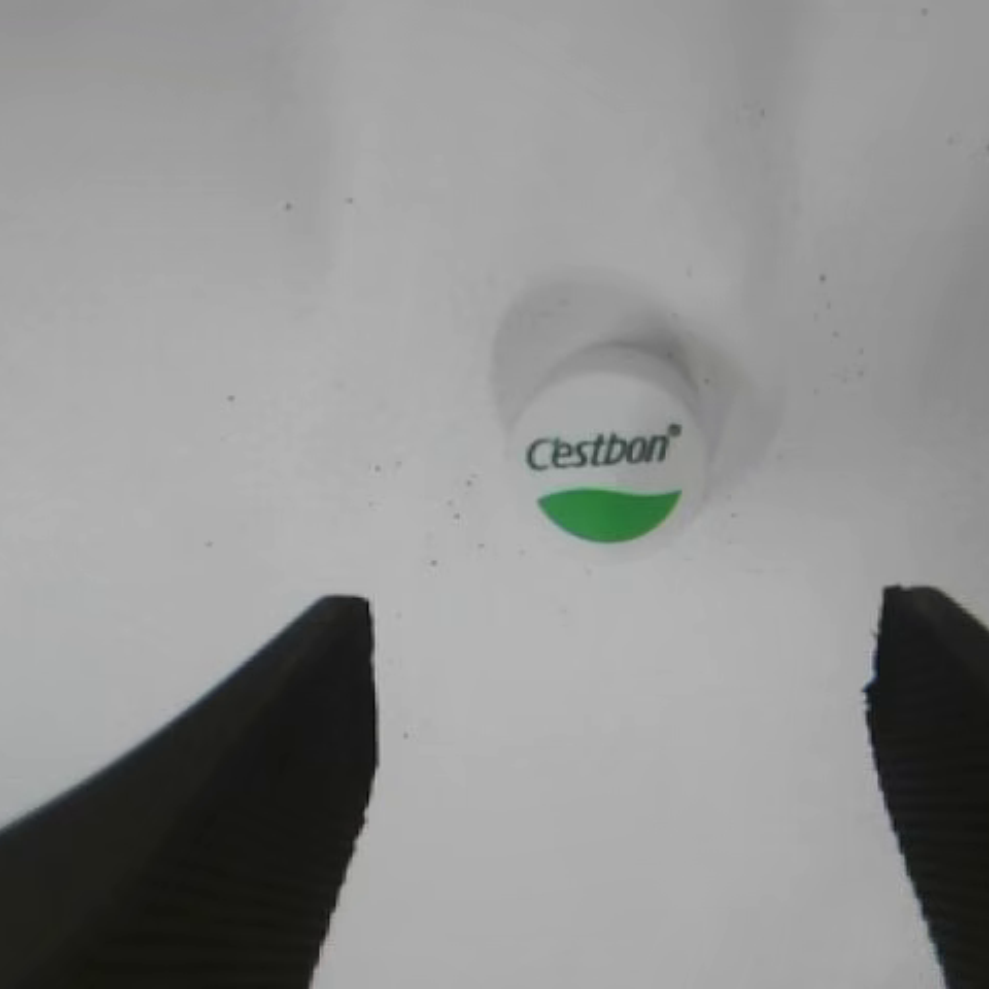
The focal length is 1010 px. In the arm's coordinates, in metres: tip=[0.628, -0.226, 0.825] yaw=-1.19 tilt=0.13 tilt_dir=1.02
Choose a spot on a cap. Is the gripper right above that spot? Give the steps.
Cap: at (606, 460)
Where the gripper would land: (639, 567)
Offset right in the image: about -0.004 m
Offset up in the image: about 0.020 m
Image right, in the arm's axes = (cos(yaw), sin(yaw)) = (cos(-1.19), sin(-1.19)) = (0.372, -0.928)
Image up, in the arm's axes = (-sin(yaw), cos(yaw)) = (0.928, 0.372)
Move = offset right * image right + offset up * image up = -0.004 * (0.372, -0.928) + 0.020 * (0.928, 0.372) = (0.017, 0.011) m
Goal = tip + move = (0.628, -0.226) + (0.017, 0.011) = (0.645, -0.215) m
Length of the move = sqrt(0.017^2 + 0.011^2) = 0.02025 m
Lined up (within 0.02 m)? 0.02025 >= 0.02, so no
